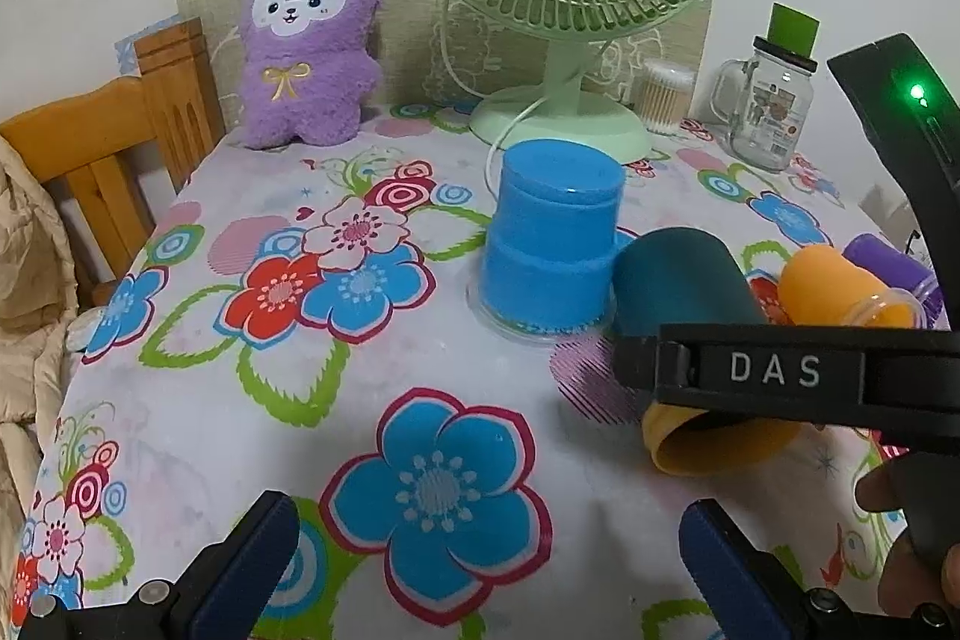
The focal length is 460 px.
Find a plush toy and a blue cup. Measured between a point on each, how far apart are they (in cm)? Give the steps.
Plush toy: at (308, 8), depth: about 28.5 cm
Blue cup: at (553, 231), depth: about 17.9 cm
Difference in the image plane: about 30.9 cm
Depth difference = 28.5 - 17.9 = 10.6 cm
Total distance = sqrt(difference in the image plane^2 + depth difference^2) = sqrt(30.9^2 + 10.6^2) = 32.7 cm
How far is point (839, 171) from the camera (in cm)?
55.1
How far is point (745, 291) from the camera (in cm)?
16.9
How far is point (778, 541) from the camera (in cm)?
15.5
